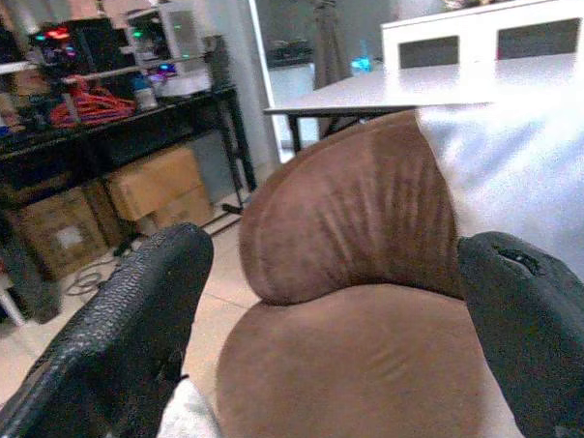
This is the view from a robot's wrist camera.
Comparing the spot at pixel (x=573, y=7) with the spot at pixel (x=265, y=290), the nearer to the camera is the spot at pixel (x=265, y=290).
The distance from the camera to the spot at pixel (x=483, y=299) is 8.5 cm.
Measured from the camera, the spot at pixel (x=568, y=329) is 6.1 cm away.
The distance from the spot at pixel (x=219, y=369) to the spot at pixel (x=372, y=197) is 45.3 cm.
